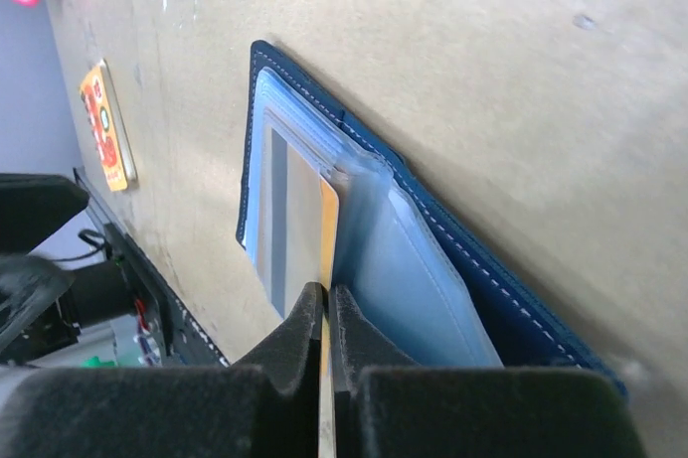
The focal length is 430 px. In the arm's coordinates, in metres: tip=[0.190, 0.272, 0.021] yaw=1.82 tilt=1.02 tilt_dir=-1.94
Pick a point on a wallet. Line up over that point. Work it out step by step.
Wallet: pixel (447, 303)
Going straight down, the gripper lands at: (358, 278)
Error right in the image ≈ 0.050 m
Error up in the image ≈ 0.016 m (measured parallel to the ground, though from here the point appears below the landing spot)
Image right, in the arm's axes = (cos(yaw), sin(yaw)) = (cos(1.82), sin(1.82)) = (-0.247, 0.969)
Image up, in the arm's axes = (-sin(yaw), cos(yaw)) = (-0.969, -0.247)
Move = error right · image right + error up · image up = 0.050 · (-0.247, 0.969) + 0.016 · (-0.969, -0.247) = (-0.028, 0.044) m
Goal = tip + move = (0.190, 0.272) + (-0.028, 0.044) = (0.162, 0.316) m
Length of the move = √((-0.028)² + 0.044²) = 0.052 m
Lined up already (within 0.02 m)? 0.052 ≥ 0.02, so no
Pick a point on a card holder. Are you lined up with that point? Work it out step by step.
Card holder: pixel (532, 338)
Going straight down, the gripper lands at: (358, 278)
Error right in the image ≈ 0.070 m
Error up in the image ≈ 0.015 m (measured parallel to the ground, though from here the point appears below the landing spot)
Image right, in the arm's axes = (cos(yaw), sin(yaw)) = (cos(1.82), sin(1.82)) = (-0.247, 0.969)
Image up, in the arm's axes = (-sin(yaw), cos(yaw)) = (-0.969, -0.247)
Move = error right · image right + error up · image up = 0.070 · (-0.247, 0.969) + 0.015 · (-0.969, -0.247) = (-0.032, 0.064) m
Goal = tip + move = (0.190, 0.272) + (-0.032, 0.064) = (0.158, 0.336) m
Length of the move = √((-0.032)² + 0.064²) = 0.072 m
Lined up (within 0.02 m)? 0.072 ≥ 0.02, so no
